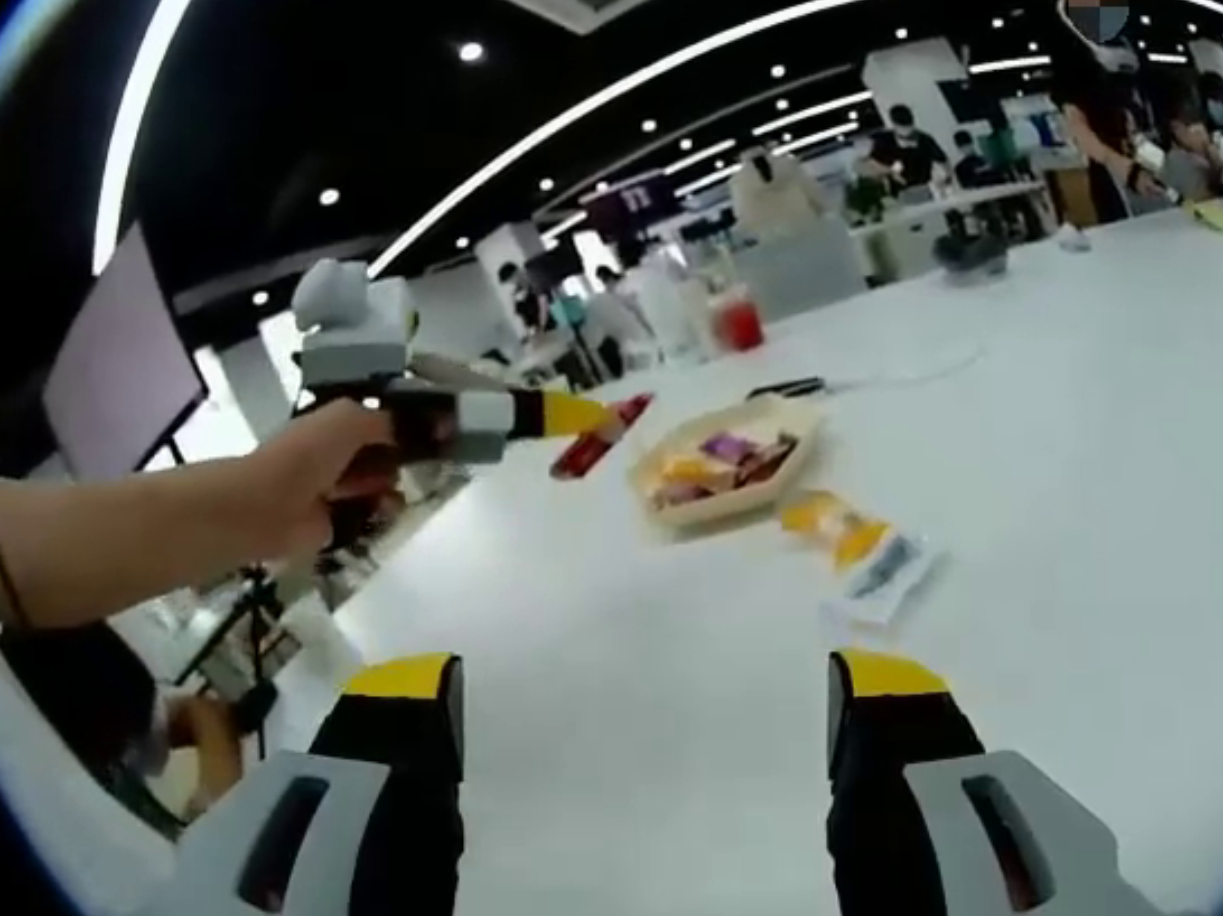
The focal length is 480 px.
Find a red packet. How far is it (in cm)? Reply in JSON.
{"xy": [590, 446], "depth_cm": 29.2}
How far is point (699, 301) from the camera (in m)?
0.947
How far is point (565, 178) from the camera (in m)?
4.919
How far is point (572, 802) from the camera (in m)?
0.201
